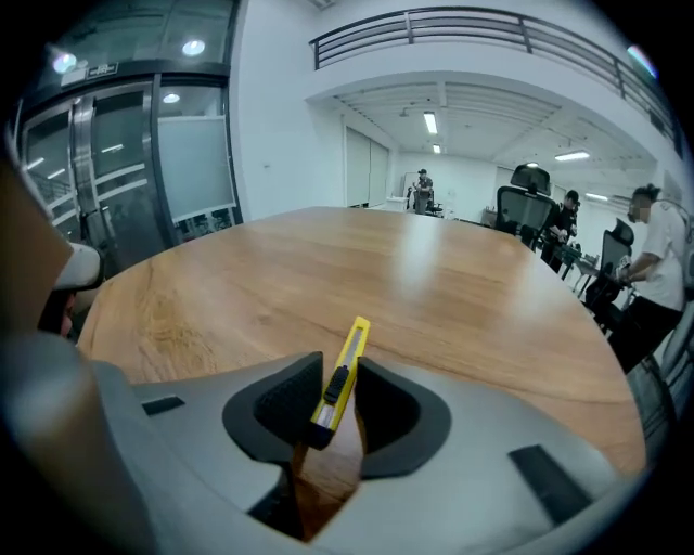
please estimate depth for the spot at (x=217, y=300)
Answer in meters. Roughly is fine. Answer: It's 0.18 m away.
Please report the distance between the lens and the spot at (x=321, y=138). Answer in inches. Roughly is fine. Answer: Somewhere near 100 in.
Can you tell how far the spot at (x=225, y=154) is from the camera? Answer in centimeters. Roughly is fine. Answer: That's 160 cm.
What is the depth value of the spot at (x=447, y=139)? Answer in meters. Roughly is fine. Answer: Around 3.67 m.
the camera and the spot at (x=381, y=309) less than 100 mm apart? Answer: Nope.
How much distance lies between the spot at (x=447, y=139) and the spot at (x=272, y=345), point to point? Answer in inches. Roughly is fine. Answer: 252 in
